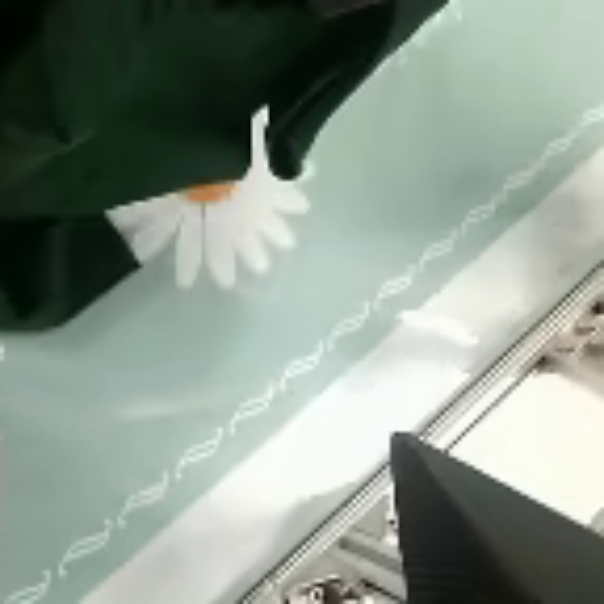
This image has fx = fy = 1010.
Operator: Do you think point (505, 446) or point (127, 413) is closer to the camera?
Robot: Point (127, 413).
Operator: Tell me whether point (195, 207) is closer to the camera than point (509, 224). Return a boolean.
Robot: True
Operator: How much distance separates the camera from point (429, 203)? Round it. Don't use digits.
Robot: Fifty-seven centimetres.
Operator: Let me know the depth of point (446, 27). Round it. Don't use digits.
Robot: Fifty-eight centimetres.
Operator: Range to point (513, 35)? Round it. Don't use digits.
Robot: Sixty centimetres.
